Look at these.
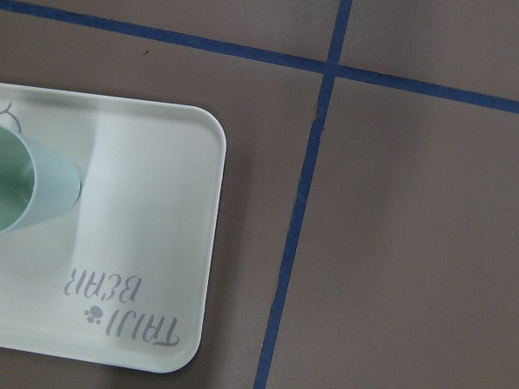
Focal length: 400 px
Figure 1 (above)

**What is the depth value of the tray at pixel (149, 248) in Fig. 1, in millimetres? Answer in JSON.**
{"answer_mm": 344}

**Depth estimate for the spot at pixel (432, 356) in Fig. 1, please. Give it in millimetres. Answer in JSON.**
{"answer_mm": 337}

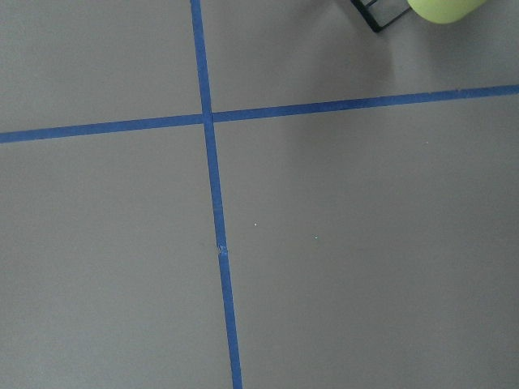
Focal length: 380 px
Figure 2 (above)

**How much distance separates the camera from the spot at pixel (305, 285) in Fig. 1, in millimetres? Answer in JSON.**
{"answer_mm": 341}

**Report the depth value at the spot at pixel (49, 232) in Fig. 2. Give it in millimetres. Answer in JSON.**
{"answer_mm": 381}

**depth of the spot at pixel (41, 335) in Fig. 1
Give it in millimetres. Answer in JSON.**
{"answer_mm": 345}

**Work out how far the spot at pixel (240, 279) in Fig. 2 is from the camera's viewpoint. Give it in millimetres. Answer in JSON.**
{"answer_mm": 398}

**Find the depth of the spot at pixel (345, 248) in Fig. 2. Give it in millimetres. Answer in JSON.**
{"answer_mm": 405}

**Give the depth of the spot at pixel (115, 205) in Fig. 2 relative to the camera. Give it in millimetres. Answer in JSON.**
{"answer_mm": 385}

